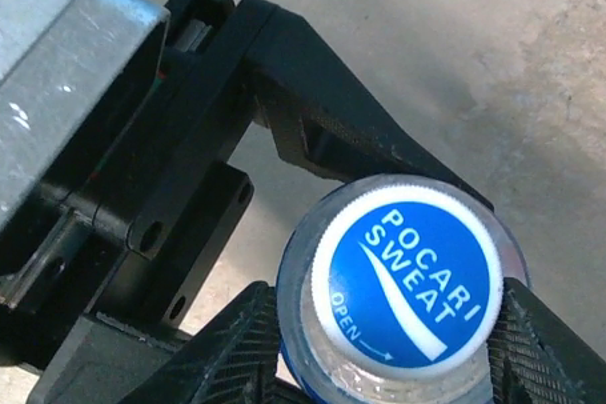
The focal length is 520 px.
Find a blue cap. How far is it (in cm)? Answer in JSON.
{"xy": [408, 282], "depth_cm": 7.7}
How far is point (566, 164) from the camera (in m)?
0.259
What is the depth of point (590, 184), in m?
0.254
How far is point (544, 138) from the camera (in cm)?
26.6
